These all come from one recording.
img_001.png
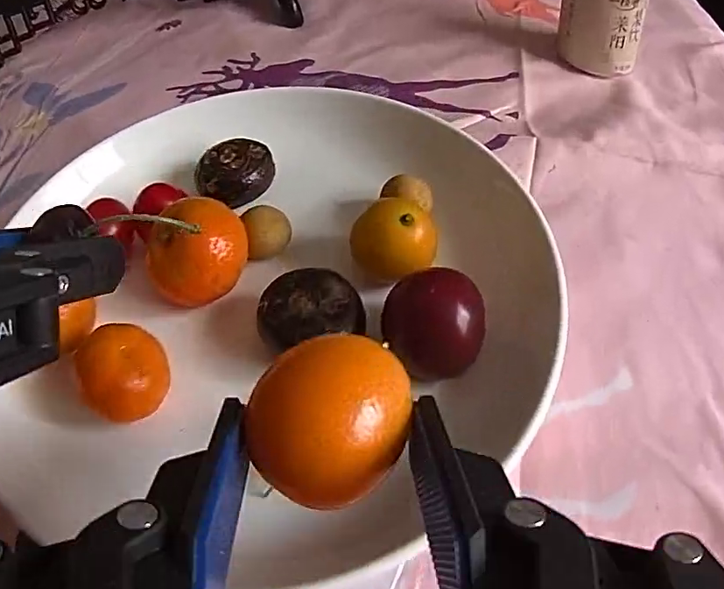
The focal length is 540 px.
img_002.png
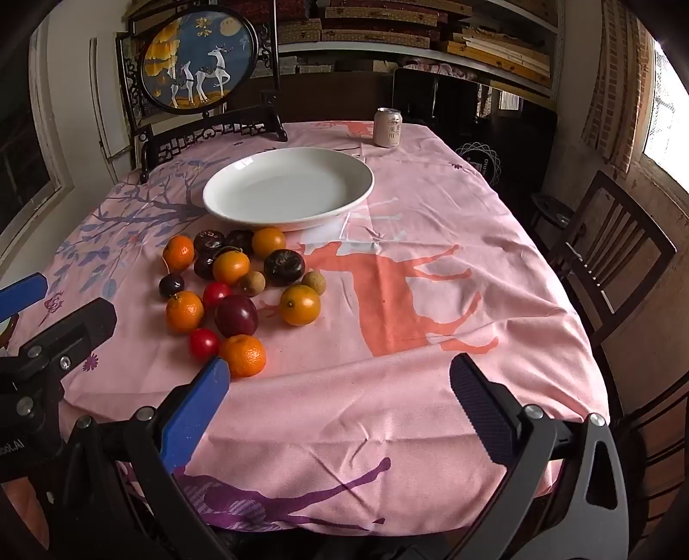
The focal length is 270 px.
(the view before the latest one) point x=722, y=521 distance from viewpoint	157 millimetres
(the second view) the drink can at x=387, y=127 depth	514 millimetres
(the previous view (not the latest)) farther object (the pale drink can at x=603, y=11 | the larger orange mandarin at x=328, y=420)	the pale drink can
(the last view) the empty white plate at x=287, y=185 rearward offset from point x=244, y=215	60 millimetres
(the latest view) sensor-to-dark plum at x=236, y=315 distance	206 millimetres
